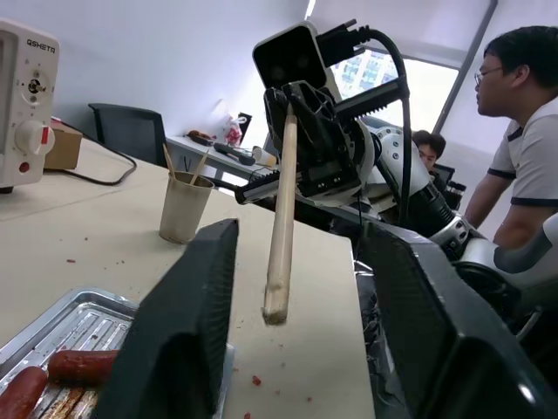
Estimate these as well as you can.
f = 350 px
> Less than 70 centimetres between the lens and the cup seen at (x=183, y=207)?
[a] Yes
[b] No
a
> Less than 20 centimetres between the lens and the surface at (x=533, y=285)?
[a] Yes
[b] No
b
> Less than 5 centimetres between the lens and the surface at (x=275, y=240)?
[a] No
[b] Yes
a
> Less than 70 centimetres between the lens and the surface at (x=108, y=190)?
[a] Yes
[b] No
a
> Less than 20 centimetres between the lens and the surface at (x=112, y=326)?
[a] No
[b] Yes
a
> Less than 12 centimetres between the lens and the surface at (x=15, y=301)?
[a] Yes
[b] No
b
